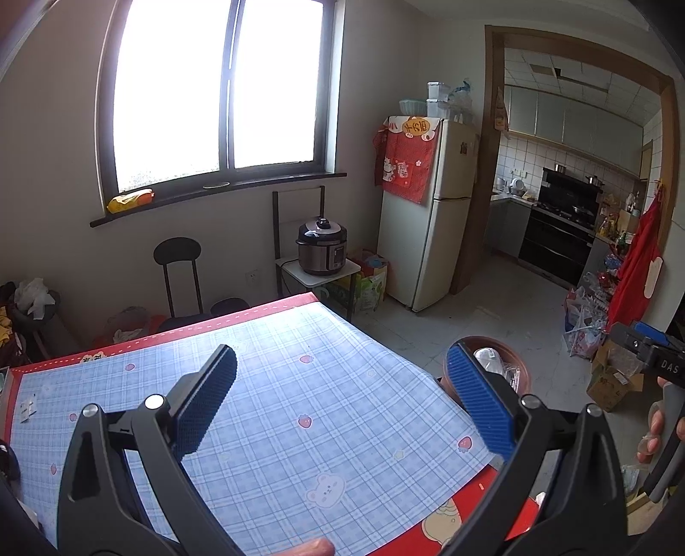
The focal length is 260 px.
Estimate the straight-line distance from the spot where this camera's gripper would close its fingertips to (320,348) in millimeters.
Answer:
486

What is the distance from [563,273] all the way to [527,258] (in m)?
0.54

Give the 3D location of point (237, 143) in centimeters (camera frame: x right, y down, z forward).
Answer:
(-61.0, -75.8, 130.8)

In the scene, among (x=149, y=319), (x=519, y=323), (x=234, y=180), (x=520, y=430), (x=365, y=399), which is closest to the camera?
(x=520, y=430)

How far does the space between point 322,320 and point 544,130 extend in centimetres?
348.3

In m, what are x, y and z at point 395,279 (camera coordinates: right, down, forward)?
(0.399, 0.043, 1.974)

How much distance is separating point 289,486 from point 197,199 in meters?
1.30

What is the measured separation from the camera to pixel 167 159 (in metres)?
1.08

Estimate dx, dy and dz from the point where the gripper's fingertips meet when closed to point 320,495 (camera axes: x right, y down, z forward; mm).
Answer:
(-35, 307, 168)

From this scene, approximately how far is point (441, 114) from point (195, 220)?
154.3cm

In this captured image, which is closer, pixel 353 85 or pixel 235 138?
pixel 235 138

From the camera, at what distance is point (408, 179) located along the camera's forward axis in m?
1.60

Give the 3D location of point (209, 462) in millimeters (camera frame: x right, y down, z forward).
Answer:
(-227, 319, 319)

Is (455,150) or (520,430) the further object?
(455,150)

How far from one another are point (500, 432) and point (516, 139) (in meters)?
4.05

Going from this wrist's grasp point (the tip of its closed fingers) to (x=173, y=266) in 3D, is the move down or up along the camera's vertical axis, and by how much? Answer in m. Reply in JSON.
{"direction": "up", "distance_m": 0.077}

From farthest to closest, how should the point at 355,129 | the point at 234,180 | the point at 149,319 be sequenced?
the point at 355,129 > the point at 234,180 > the point at 149,319

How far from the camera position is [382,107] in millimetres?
1630

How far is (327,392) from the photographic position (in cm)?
48.7

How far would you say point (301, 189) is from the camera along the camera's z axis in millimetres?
1567

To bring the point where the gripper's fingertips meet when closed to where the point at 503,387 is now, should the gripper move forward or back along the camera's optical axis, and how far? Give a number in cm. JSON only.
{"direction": "back", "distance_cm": 5.6}

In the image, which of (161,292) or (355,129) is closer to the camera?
(161,292)

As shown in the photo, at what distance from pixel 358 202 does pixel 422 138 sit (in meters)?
0.68

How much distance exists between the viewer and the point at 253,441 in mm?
375

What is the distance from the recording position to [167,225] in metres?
1.10

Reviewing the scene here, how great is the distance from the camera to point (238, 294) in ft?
5.19

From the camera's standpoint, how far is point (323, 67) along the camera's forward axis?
4.521 feet
